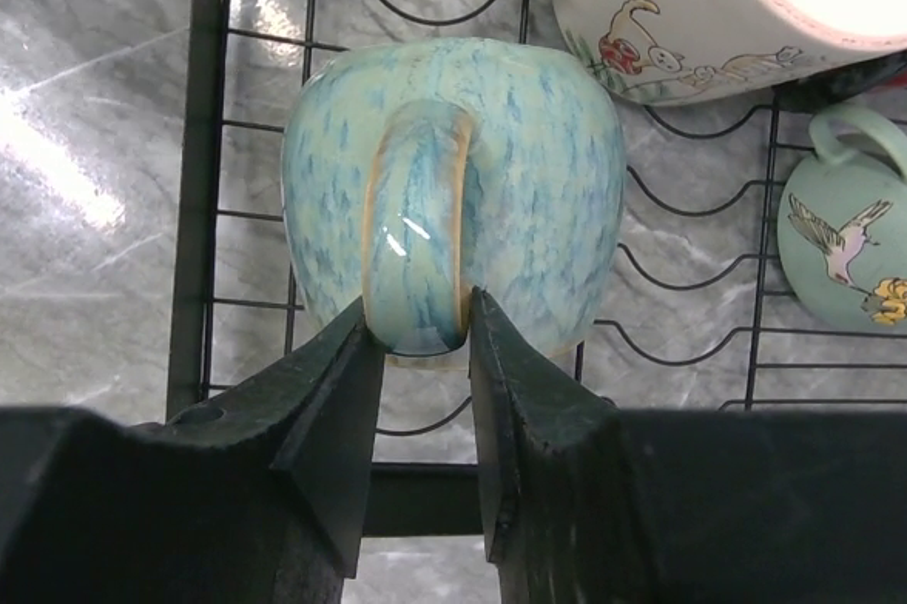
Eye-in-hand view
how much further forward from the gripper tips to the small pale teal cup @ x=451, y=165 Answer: 9 mm
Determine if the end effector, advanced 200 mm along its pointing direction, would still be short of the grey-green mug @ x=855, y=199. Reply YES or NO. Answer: NO
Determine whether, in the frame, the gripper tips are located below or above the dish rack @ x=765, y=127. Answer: below
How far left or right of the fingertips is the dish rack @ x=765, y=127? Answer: right 161 mm
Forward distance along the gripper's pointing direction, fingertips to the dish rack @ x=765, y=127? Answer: 149 mm
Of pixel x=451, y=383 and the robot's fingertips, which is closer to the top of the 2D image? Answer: the robot's fingertips
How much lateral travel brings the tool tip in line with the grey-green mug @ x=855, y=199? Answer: right 177 mm
